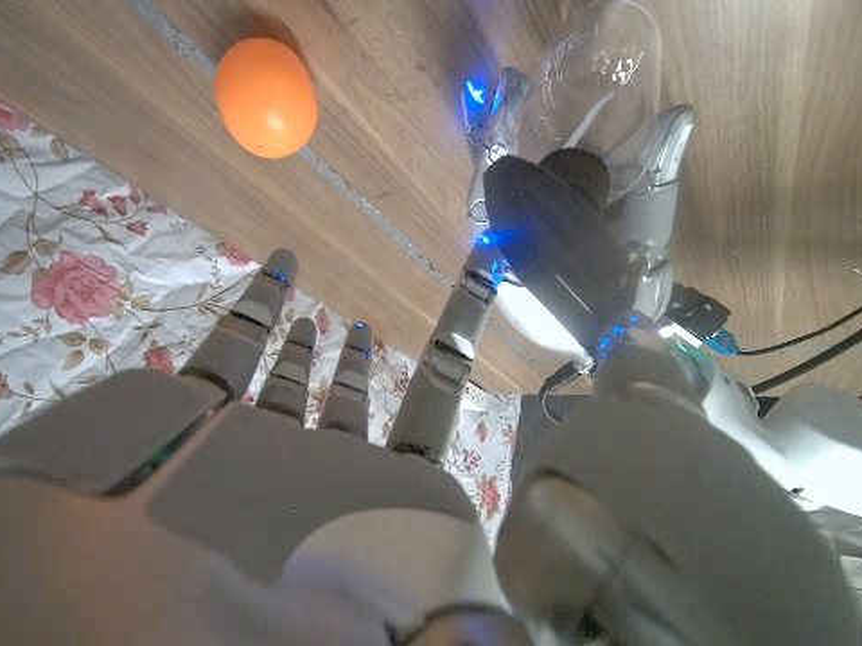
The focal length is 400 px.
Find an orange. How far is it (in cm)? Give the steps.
Location: (264, 90)
Edges: (220, 112), (312, 82)
Span in the image = √((312 - 220)² + (112 - 82)²) = 97 px
Physical span ≈ 6.9 cm
Depth = focal length · physical span / span in the image = 400 · 6.9 / 97 = 28.5 cm
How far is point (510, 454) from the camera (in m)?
1.08
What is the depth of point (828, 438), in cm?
25.6
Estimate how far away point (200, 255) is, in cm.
56.9
